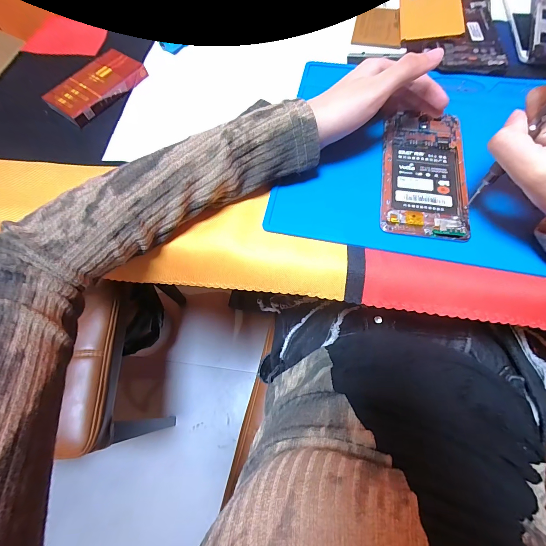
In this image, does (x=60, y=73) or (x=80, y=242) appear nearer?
(x=80, y=242)

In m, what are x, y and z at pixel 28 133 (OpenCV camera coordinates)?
(-0.322, -0.184, 0.377)

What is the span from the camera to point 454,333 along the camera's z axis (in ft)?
0.948

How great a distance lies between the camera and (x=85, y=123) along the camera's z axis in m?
0.308

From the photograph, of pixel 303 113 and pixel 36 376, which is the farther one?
pixel 303 113

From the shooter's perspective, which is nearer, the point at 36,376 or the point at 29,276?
the point at 36,376

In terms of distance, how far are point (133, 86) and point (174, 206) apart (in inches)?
8.22

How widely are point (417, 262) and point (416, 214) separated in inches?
1.64

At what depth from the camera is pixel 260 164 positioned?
0.234m

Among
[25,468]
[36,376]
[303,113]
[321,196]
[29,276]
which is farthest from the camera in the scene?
[321,196]

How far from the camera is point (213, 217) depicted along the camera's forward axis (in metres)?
0.251

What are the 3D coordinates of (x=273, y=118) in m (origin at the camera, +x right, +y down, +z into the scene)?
(0.000, -0.119, 0.220)

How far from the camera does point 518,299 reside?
0.726 feet

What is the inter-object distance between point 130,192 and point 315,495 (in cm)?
23.0

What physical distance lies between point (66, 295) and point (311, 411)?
8.77 inches

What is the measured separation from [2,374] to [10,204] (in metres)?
0.286

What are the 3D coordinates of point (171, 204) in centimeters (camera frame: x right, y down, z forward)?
(-7.9, -5.3, 22.1)

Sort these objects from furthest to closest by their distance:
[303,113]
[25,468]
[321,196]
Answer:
[321,196] > [303,113] > [25,468]

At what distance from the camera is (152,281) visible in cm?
28.0

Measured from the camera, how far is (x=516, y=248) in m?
0.226

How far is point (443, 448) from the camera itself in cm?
21.8

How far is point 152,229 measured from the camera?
225mm

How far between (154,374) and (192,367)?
0.606ft
